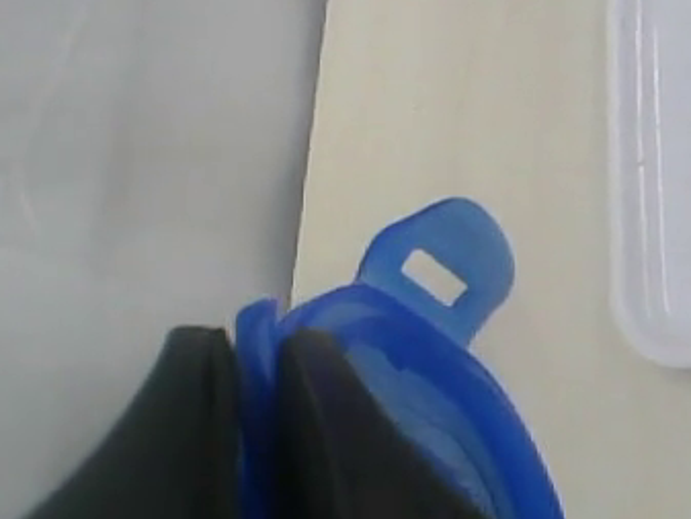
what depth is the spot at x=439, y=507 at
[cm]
Approximately 8.3 centimetres.
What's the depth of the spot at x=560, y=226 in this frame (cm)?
I'd say 45.9 centimetres.
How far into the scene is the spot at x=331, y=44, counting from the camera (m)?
Around 0.654 metres.
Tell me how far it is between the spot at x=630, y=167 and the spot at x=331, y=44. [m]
Roughly 0.278 metres.
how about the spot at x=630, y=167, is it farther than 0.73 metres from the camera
no
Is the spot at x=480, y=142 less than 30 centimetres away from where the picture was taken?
no
